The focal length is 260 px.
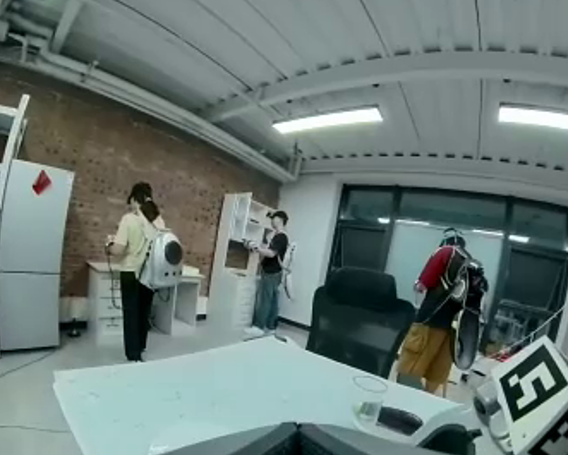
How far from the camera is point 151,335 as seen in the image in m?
2.444

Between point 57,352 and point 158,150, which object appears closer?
point 57,352

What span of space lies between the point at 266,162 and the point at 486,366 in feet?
13.464

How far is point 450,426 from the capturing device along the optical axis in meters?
0.170

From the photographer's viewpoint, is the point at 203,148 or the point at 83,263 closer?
the point at 83,263

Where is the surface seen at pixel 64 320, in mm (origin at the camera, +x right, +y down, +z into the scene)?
(-2203, 775, 2021)

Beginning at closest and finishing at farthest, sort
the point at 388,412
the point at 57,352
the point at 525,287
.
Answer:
the point at 388,412, the point at 57,352, the point at 525,287

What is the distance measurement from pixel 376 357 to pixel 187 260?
2.929m

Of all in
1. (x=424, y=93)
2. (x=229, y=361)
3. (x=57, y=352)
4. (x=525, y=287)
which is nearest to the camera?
(x=229, y=361)

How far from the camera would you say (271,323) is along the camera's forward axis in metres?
3.486

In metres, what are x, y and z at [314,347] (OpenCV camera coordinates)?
(0.153, 0.589, 1.173)

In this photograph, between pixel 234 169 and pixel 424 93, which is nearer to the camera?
pixel 424 93

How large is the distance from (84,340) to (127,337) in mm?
645

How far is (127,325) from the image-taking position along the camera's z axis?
1.848 metres

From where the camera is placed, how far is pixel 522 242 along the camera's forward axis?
9.235 feet

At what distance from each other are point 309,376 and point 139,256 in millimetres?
1807

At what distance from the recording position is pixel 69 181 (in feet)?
6.012

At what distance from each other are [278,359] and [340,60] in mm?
2493

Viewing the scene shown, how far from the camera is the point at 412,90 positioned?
231.5 centimetres

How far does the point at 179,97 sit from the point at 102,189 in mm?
1470

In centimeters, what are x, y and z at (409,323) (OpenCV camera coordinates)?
(58.3, 42.1, 105.4)

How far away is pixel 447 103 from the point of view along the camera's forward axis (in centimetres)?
231.0

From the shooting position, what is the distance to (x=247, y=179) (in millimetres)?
4237
